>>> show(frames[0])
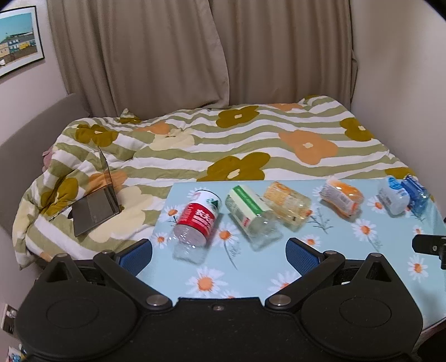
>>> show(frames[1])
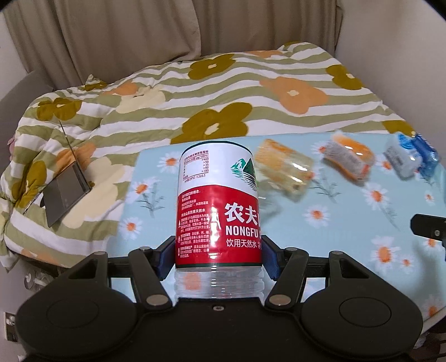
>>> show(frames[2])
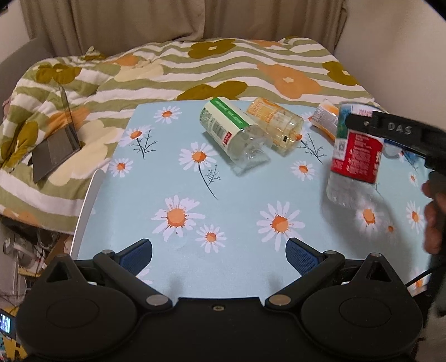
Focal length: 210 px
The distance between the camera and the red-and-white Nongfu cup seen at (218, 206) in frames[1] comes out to 128 millimeters.
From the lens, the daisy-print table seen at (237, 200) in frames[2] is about 270 millimeters away.
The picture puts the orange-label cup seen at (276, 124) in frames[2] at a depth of 282 millimeters.
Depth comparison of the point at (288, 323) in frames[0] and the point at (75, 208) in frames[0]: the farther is the point at (75, 208) in frames[0].
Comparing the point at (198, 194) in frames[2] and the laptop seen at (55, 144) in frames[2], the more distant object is the laptop seen at (55, 144) in frames[2].
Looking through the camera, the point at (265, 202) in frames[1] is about 299 millimeters away.
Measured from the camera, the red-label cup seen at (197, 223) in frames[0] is 341 millimeters away.
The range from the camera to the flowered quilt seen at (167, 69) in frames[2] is 881 millimeters.
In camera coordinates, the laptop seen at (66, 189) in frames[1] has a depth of 624 millimeters.
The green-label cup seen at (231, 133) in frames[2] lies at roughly 260 millimeters from the camera.
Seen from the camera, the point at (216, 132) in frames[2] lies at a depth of 281 millimeters.
